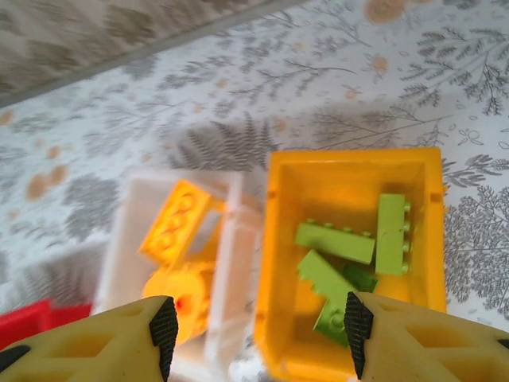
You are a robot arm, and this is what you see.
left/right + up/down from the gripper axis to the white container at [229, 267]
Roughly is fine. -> left by 2 cm, down by 8 cm
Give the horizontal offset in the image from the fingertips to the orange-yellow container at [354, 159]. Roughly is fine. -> right by 7 cm
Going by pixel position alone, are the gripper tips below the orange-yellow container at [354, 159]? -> yes
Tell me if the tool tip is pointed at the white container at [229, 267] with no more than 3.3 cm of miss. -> no
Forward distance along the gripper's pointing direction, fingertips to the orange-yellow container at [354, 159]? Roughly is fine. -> about 14 cm
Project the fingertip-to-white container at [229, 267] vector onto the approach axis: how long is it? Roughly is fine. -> about 12 cm
